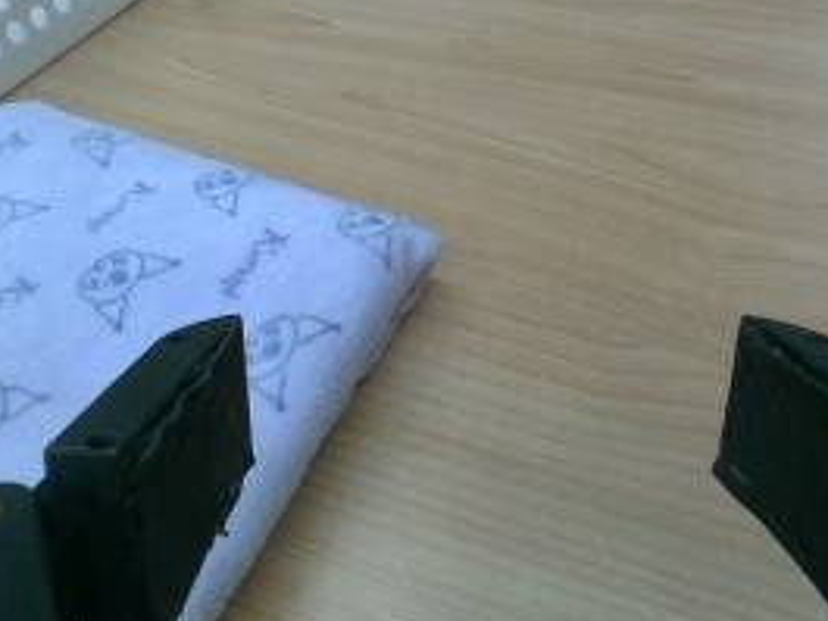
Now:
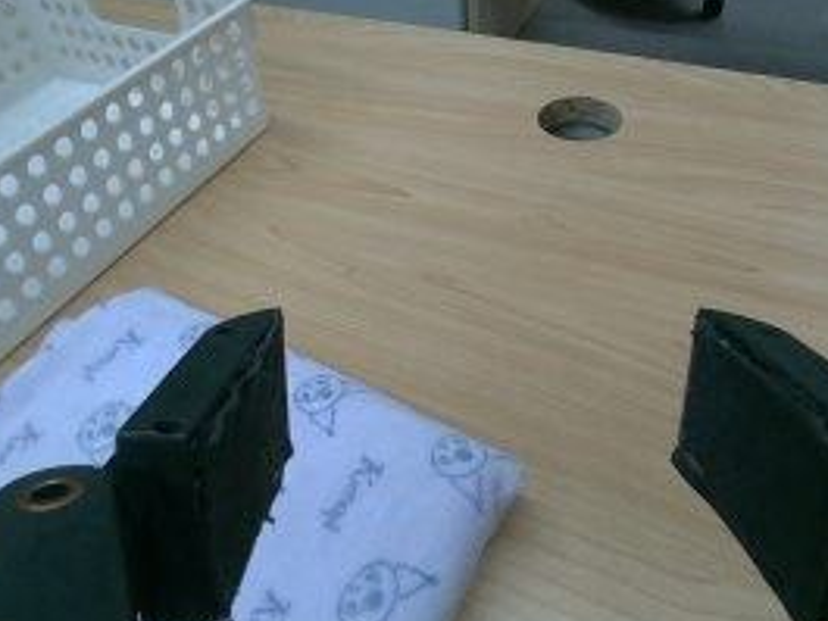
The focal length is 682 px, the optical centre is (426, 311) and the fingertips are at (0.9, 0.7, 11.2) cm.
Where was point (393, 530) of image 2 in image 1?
[295, 288]
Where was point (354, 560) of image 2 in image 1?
[253, 319]
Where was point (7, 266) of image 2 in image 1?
out of view
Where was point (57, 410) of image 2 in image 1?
out of view
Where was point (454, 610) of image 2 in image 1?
[359, 362]
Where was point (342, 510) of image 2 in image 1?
[242, 278]
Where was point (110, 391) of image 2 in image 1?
out of view
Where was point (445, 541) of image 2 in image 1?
[349, 291]
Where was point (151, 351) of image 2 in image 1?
[39, 151]
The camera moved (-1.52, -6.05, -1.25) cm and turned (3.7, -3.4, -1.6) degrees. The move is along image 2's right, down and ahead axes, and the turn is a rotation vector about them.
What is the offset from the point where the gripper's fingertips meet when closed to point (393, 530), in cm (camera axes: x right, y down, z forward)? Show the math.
Same point in image 1: (295, 288)
Lens distortion: small
Corrected for the turn = (295, 288) rotated by (-3.7, 3.4, 1.6) degrees = (337, 329)
Parallax in y = 329 - 530 = -201 px
Pixels from centre = 329 - 311 = 18 px
Depth = (focal length * move down - pixels from centre * move ahead) / parallax = (682 * (-6.05) - 18 * (-1.25)) / (-201) = (-4126.1 - (-22.5)) / (-201) = -4103.6 / (-201) = 20.4 cm
Right of the camera = (x - centre x) * depth / focal length = (393 - 426) * 20.4 / 682 = -1.0 cm
Down from the camera = (y - centre y) * depth / focal length = (530 - 311) * 20.4 / 682 = 6.6 cm
Offset = (right, down, depth) - fingertips = (-1.0, 6.6, 20.4) - (0.9, 0.7, 11.2) = (-1.9, 5.9, 9.2) cm
Between the fingers? no
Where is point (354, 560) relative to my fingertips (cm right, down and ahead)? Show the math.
Same point in image 1: (253, 319)
Lens distortion: small
Corrected for the turn = (253, 319) rotated by (-3.7, 3.4, 1.6) degrees = (294, 359)
Parallax in y = 359 - 560 = -201 px
Pixels from centre = 359 - 311 = 48 px
Depth = (focal length * move down - pixels from centre * move ahead) / parallax = (682 * (-6.05) - 48 * (-1.25)) / (-201) = (-4126.1 - (-60)) / (-201) = -4066.1 / (-201) = 20.2 cm
Right of the camera = (x - centre x) * depth / focal length = (354 - 426) * 20.2 / 682 = -2.1 cm
Down from the camera = (y - centre y) * depth / focal length = (560 - 311) * 20.2 / 682 = 7.4 cm
Offset = (right, down, depth) - fingertips = (-2.1, 7.4, 20.2) - (0.9, 0.7, 11.2) = (-3.0, 6.7, 9.0) cm
Between the fingers? no
